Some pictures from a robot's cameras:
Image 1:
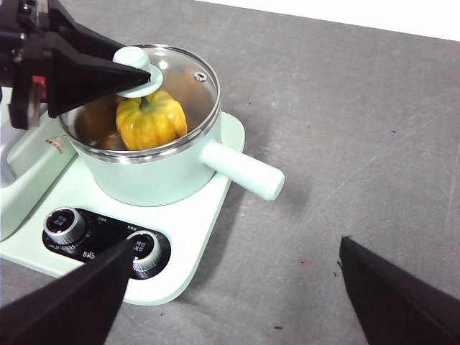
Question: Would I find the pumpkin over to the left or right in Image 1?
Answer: Left.

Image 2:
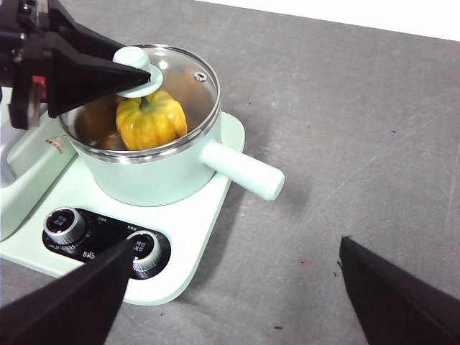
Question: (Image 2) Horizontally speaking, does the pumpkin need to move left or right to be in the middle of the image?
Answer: Right.

